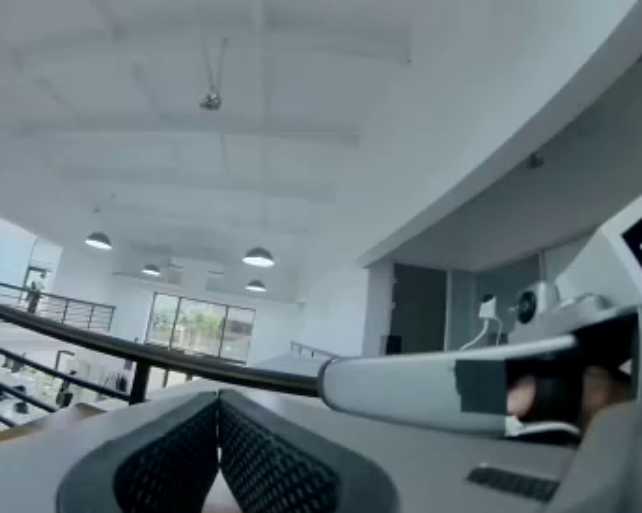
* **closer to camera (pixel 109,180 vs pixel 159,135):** Pixel 159,135
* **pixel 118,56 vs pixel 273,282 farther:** Pixel 273,282
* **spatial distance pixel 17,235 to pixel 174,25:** 5.7 m
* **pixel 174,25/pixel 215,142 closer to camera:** Pixel 174,25
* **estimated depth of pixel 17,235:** 3.6 m
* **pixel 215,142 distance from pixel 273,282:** 4.1 m
